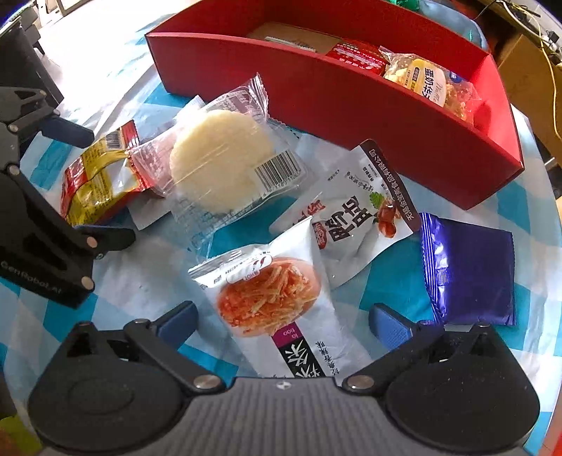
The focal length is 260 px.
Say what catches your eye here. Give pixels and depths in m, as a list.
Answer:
- white packet picturing orange strips (277,301): 0.122 m

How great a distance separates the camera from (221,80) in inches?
6.37

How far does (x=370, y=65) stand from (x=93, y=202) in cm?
26.3

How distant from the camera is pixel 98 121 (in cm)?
18.8

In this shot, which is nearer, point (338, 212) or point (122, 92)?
point (338, 212)

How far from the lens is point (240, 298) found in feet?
0.413

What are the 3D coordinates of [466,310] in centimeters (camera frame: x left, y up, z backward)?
(-12.0, -4.4, -13.7)

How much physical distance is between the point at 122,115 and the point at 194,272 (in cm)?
17.7

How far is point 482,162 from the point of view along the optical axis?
12.2cm

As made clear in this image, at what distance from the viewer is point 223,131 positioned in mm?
119

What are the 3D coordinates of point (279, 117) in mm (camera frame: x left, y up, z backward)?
(3, 93, -179)

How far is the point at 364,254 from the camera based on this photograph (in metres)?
0.147

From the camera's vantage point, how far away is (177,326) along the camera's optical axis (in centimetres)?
10.7

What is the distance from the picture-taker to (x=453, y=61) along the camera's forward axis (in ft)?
0.623

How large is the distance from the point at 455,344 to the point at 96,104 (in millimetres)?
342

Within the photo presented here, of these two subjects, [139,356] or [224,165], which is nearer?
[139,356]

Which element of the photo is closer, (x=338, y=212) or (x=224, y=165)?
(x=224, y=165)

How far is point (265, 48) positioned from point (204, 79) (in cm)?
6.6
